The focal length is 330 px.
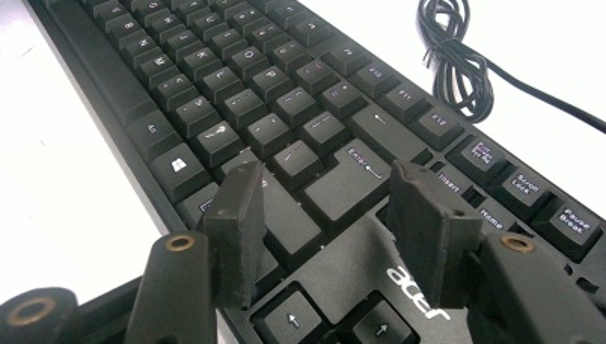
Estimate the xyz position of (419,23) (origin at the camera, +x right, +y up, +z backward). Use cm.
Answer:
(7.9, 10.0, -22.0)

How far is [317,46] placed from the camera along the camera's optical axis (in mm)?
172

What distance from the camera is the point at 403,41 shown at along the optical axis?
0.209 meters

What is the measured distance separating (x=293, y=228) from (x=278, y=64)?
0.290ft

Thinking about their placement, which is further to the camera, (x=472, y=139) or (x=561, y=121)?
(x=561, y=121)

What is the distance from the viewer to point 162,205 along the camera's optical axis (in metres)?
0.124

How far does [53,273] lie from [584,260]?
193mm

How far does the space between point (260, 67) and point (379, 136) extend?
0.068 meters

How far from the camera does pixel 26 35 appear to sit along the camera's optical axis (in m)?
0.199

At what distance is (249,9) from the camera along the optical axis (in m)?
0.183

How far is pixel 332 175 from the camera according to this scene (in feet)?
0.414

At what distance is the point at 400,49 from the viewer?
0.672ft

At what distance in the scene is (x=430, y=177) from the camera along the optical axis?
0.085m

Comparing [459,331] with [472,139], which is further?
[472,139]

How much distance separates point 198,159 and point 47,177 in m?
0.073

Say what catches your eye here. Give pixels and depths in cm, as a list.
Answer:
- arrow keys (296,322): 10.0 cm
- Enter key (348,178): 12.6 cm

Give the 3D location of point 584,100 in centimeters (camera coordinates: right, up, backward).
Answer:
(15.9, 4.1, -18.7)
